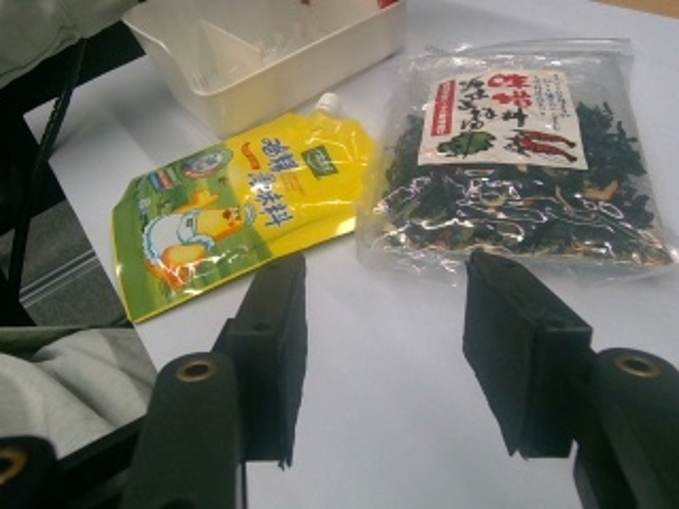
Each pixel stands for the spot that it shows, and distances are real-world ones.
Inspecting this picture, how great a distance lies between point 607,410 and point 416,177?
0.24 m

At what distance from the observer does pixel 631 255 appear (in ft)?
0.78

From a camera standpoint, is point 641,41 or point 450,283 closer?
point 450,283

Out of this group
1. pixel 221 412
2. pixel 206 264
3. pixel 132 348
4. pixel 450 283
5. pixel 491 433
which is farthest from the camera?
pixel 132 348

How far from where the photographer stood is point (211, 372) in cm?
6.9

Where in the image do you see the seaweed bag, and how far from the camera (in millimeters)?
(523, 168), 272 millimeters

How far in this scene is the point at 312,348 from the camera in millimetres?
258

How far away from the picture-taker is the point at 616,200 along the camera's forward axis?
25.1cm

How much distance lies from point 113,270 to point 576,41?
0.43 meters

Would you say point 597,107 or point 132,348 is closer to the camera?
point 597,107

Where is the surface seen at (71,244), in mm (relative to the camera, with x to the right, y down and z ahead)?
(-837, -30, 1447)

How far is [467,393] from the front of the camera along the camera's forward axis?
224 mm

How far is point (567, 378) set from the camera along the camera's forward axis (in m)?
0.07

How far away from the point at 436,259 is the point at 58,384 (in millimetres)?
262

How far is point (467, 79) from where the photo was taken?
14.00 inches

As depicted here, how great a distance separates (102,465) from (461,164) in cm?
25.7

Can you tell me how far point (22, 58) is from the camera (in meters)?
0.38

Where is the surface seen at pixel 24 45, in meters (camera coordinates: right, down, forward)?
(-0.258, -0.171, 0.379)
